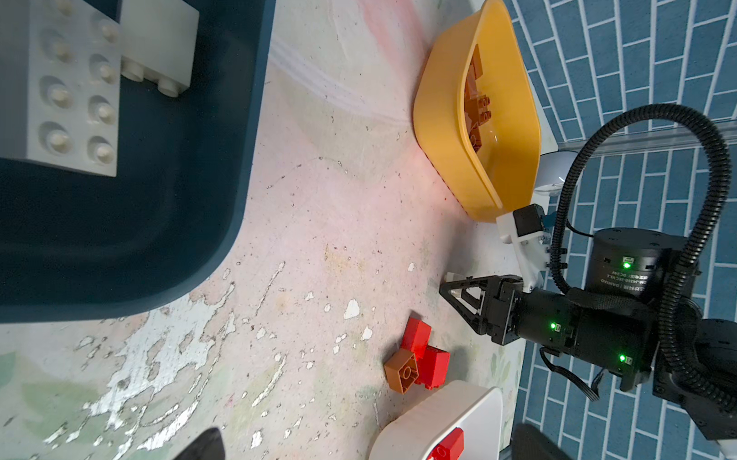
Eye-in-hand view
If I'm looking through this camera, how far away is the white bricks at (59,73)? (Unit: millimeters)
128 millimeters.

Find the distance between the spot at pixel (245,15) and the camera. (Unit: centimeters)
16.0 centimeters.

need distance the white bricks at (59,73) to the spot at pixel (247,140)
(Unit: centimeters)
7.2 centimeters.

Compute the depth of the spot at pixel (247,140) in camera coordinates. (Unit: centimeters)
14.6 centimeters.

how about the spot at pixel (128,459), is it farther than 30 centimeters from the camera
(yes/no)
No.

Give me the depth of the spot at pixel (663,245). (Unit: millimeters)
235 millimeters.

